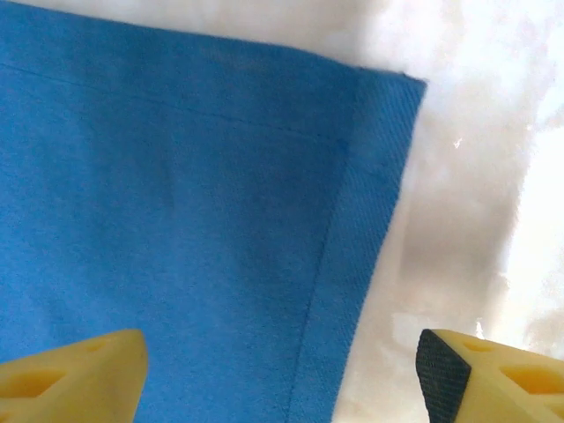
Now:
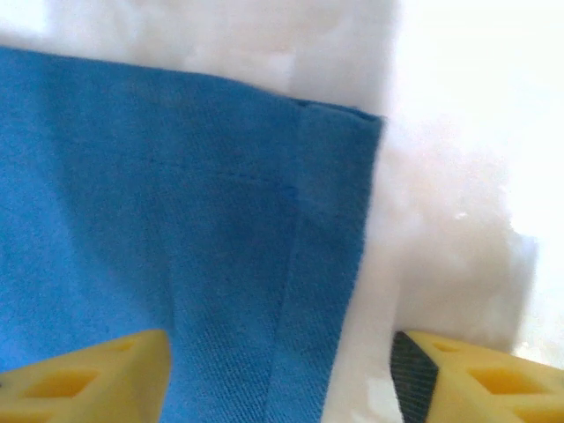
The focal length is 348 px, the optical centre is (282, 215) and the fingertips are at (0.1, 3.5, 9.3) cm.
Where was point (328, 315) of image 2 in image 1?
[365, 252]
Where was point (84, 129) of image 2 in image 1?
[162, 90]
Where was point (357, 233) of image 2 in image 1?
[395, 180]
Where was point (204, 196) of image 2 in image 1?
[263, 148]
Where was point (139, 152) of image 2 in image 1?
[213, 109]
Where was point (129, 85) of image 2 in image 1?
[207, 52]
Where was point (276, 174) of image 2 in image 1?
[330, 129]
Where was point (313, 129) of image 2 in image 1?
[367, 89]
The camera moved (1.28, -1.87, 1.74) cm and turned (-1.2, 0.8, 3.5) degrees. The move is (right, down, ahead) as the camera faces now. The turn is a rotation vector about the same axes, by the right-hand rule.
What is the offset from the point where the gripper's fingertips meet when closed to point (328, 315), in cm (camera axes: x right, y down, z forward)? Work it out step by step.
Match in image 1: (365, 252)
Lens distortion: small
Corrected for the turn = (365, 252) rotated by (1.2, -0.8, -3.5) degrees = (362, 240)
Shift in y = 240 - 315 = -75 px
Pixels from centre = 240 - 215 = 25 px
Depth = (focal length · move down - pixels from centre · move ahead) / shift = (348 · (-1.87) - 25 · 1.74) / (-75) = (-650.76 - 43.5) / (-75) = -694.26 / (-75) = 9.3 cm
Right of the camera = (x - centre x) · depth / focal length = (328 - 282) · 9.3 / 348 = 1.2 cm
Down from the camera = (y - centre y) · depth / focal length = (315 - 215) · 9.3 / 348 = 2.7 cm
From the fingertips = (right, down, depth) - fingertips = (1.2, 2.7, 9.3) - (0.1, 3.5, 9.3) = (1.1, -0.8, 0.0) cm
Between the fingers? yes
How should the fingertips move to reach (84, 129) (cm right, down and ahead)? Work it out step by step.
Match in image 1: (162, 90)
Lens distortion: small
Corrected for the turn = (162, 90) rotated by (1.2, -0.8, -3.5) degrees = (148, 89)
Shift in x = 148 - 84 = 64 px
Pixels from centre = 148 - 282 = -134 px
Depth = (focal length · move right - pixels from centre · move ahead) / shift = (348 · 1.28 - (-134) · 1.74) / 64 = (445.44 - (-233.16)) / 64 = 678.6 / 64 = 10.6 cm
Right of the camera = (x - centre x) · depth / focal length = (84 - 282) · 10.6 / 348 = -6.0 cm
Down from the camera = (y - centre y) · depth / focal length = (129 - 215) · 10.6 / 348 = -2.6 cm
From the fingertips = (right, down, depth) - fingertips = (-6.0, -2.6, 10.6) - (0.1, 3.5, 9.3) = (-6.1, -6.1, 1.3) cm
Between the fingers? no
